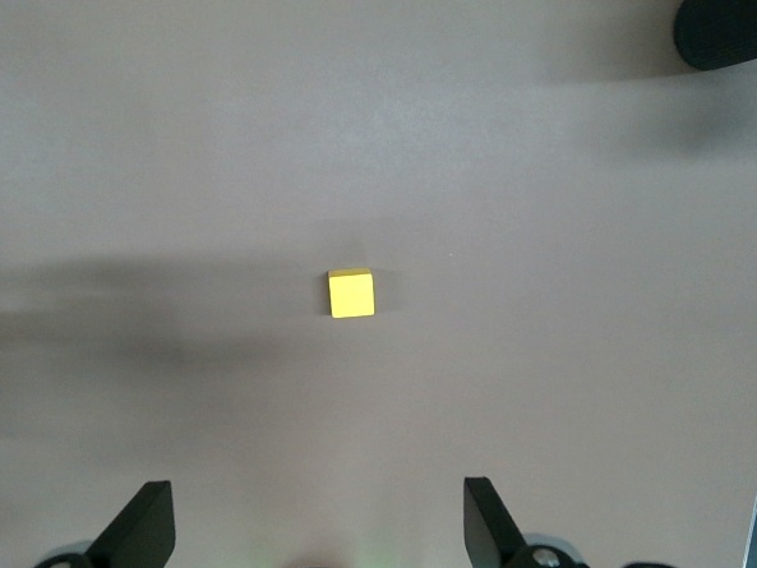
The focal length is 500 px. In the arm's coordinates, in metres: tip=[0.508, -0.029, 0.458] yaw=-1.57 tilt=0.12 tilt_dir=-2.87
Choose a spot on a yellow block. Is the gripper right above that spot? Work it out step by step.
Yellow block: pixel (350, 286)
Where the gripper would land: (327, 272)
Offset right in the image ≈ 0.027 m
Offset up in the image ≈ -0.010 m
Image right, in the arm's axes = (cos(yaw), sin(yaw)) = (cos(-1.57), sin(-1.57)) = (0.001, -1.000)
Image up, in the arm's axes = (-sin(yaw), cos(yaw)) = (1.000, 0.001)
Move = offset right × image right + offset up × image up = 0.027 × (0.001, -1.000) + (-0.010) × (1.000, 0.001) = (-0.010, -0.027) m
Goal = tip + move = (0.508, -0.029) + (-0.010, -0.027) = (0.498, -0.056) m
Distance to move = √((-0.010)² + (-0.027)²) = 0.029 m
Lined up (within 0.02 m)? 0.029 ≥ 0.02, so no
